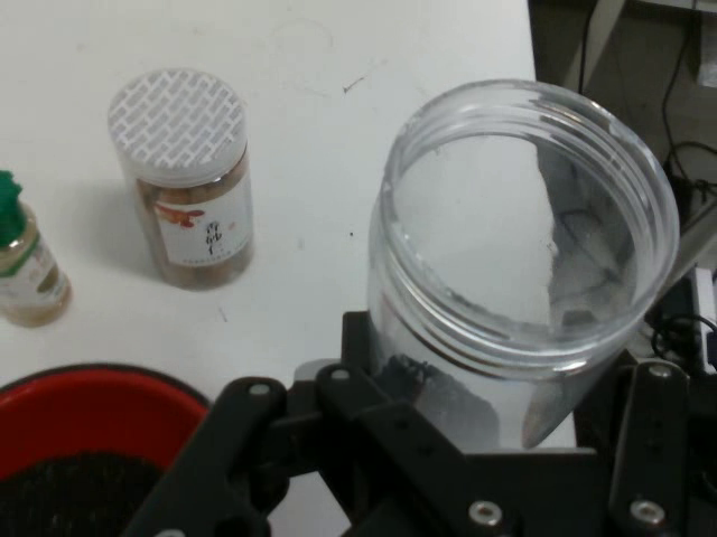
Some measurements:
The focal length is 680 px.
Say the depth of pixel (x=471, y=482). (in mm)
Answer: 100
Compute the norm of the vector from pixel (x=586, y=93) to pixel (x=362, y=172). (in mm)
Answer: 982
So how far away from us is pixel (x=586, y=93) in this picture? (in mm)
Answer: 1309
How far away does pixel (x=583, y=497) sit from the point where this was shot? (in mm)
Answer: 108
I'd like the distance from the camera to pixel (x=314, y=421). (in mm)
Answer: 138
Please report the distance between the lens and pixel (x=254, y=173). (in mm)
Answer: 462
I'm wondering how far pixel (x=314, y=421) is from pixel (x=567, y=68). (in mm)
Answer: 1340
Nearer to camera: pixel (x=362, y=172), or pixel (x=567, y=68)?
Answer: pixel (x=362, y=172)
